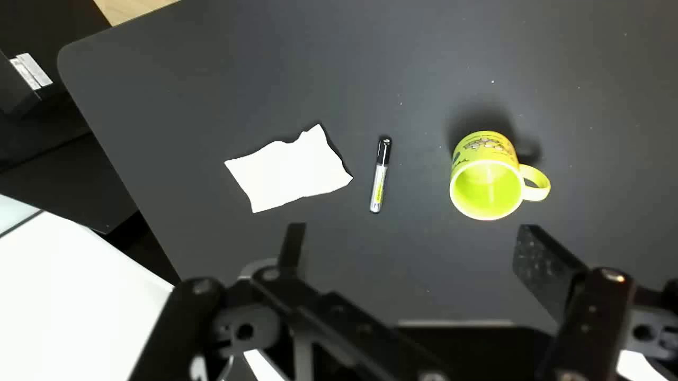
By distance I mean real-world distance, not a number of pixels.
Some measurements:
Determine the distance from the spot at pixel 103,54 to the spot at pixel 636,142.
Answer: 78.2 cm
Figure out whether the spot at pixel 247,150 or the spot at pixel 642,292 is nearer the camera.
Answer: the spot at pixel 642,292
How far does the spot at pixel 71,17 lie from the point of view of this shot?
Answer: 119.9 cm
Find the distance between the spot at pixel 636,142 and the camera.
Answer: 49.9 cm
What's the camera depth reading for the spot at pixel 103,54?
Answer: 61.9 cm
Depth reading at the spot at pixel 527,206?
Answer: 58.3 cm
